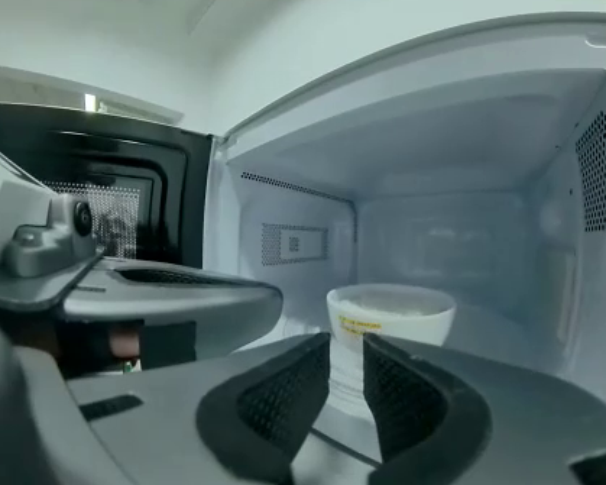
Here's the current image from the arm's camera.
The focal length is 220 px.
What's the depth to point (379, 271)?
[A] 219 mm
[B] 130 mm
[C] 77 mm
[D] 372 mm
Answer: [D]
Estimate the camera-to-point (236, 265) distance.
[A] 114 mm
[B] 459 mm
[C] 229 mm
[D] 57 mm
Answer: [C]
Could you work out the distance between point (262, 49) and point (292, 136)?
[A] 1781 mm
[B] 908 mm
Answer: [A]
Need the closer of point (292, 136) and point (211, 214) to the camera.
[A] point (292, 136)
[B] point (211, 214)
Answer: [A]
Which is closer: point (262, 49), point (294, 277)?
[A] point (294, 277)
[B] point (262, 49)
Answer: [A]
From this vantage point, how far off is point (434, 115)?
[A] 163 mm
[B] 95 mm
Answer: [B]
